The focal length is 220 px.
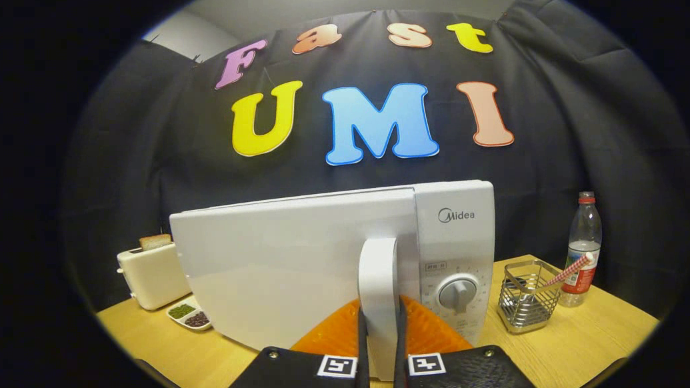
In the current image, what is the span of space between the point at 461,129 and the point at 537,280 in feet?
1.749

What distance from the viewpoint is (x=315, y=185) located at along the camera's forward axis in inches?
25.28

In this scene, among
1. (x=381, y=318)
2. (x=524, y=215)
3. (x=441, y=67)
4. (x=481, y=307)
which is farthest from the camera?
(x=441, y=67)

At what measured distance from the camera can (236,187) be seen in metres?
0.703

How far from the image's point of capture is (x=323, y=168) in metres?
0.643

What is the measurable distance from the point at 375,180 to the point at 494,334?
510 millimetres

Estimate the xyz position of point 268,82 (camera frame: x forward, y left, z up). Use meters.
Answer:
(0.745, 0.332, 0.521)

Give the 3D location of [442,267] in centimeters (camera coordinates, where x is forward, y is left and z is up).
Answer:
(15.7, -7.9, -6.9)

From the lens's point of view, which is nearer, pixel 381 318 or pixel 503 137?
pixel 381 318

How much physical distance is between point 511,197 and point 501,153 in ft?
0.538

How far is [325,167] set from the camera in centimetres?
64.1

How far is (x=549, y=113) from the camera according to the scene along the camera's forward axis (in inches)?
19.66

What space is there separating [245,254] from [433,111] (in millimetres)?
657

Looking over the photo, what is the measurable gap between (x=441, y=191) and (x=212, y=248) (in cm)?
22.6

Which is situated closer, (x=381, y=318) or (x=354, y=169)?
(x=381, y=318)

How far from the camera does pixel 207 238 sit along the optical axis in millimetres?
194

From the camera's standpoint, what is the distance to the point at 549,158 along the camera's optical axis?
0.492m

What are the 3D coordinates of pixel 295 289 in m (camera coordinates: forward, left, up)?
(0.159, 0.044, -0.086)

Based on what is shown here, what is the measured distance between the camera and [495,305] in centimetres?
25.0

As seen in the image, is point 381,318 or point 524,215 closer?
point 381,318

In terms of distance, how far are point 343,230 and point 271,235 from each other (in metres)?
0.061

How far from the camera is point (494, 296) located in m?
0.280

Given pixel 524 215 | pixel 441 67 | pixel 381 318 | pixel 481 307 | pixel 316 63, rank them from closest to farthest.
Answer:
pixel 381 318 < pixel 481 307 < pixel 524 215 < pixel 441 67 < pixel 316 63
